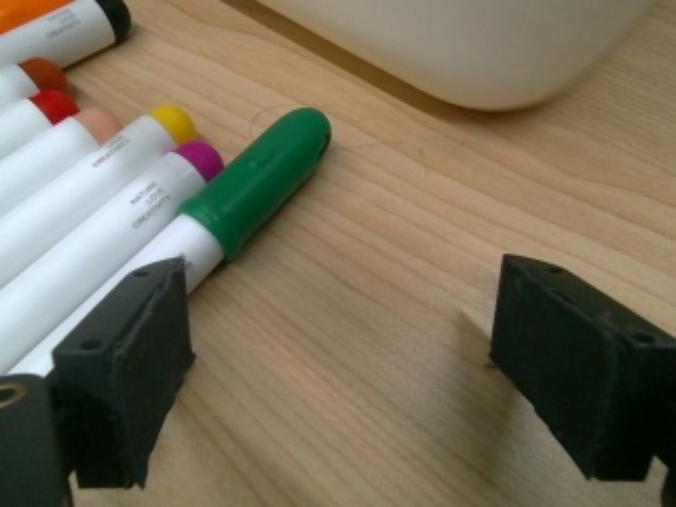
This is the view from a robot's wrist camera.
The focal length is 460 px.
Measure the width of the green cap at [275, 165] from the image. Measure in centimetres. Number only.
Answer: 1.6
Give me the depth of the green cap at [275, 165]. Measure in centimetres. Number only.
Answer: 11.3
